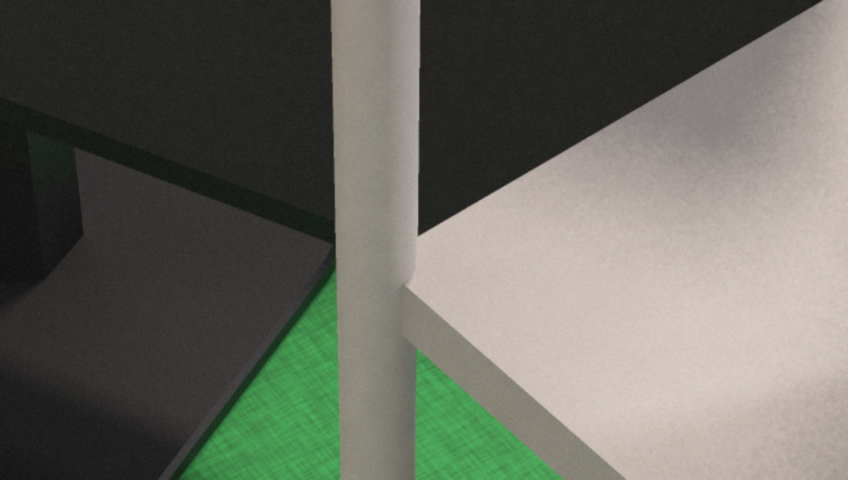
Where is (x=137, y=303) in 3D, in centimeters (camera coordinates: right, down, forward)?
(-9.8, 2.2, 95.4)

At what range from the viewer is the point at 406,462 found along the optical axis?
633 millimetres

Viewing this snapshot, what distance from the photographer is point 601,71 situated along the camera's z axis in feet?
2.485

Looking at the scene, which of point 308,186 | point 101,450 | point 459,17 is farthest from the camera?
point 101,450

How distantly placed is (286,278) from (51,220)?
8.3cm

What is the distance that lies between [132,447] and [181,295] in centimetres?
6.9

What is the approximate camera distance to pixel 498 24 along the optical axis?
2.508 feet

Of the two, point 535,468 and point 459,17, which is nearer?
point 459,17

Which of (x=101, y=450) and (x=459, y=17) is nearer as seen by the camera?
(x=459, y=17)

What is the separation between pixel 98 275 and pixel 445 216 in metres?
0.182

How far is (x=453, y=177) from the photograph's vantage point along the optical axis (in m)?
0.813

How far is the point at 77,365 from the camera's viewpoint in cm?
93.4

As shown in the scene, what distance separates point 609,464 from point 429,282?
61 millimetres

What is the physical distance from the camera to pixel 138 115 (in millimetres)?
863

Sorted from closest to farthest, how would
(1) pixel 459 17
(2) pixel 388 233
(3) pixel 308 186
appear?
(2) pixel 388 233, (1) pixel 459 17, (3) pixel 308 186

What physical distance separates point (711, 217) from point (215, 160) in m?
0.285

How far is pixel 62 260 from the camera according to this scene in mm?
969

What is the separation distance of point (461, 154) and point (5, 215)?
0.210m

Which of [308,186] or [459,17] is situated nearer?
[459,17]

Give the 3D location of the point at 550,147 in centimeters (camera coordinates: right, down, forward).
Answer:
(3.6, -2.6, 78.6)

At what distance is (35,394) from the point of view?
92.5 centimetres

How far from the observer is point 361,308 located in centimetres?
59.4

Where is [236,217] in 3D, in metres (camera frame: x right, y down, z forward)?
(-0.066, -0.008, 0.984)
